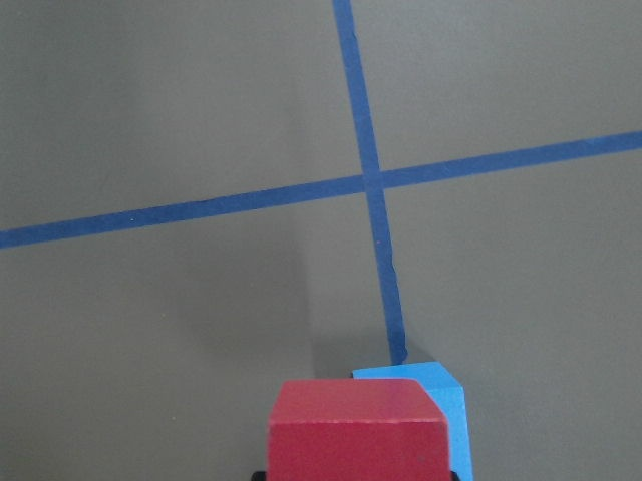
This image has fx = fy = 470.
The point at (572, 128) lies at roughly 26.0 cm from the camera.
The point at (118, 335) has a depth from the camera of 26.3 cm.
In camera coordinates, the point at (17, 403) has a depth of 26.3 cm.
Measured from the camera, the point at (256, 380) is 26.2 cm away.
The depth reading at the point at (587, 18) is 26.0 cm.
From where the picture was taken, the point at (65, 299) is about 26.3 cm away.
